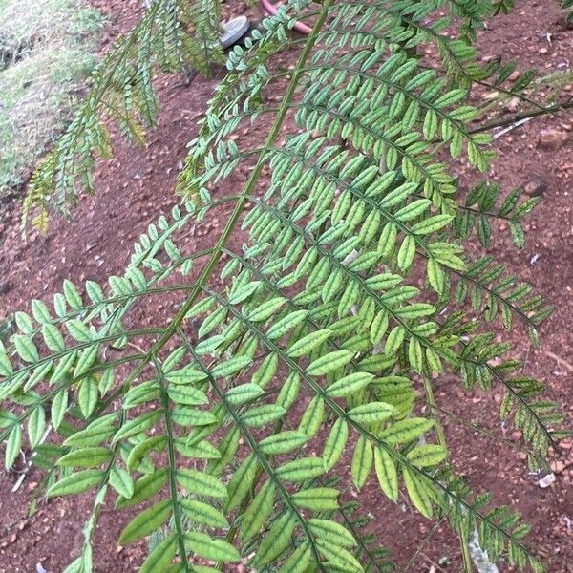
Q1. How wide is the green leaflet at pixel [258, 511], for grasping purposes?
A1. 0.6 inches

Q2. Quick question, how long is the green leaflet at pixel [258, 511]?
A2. 1.7 inches

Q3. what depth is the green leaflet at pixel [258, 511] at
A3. 24.6 inches

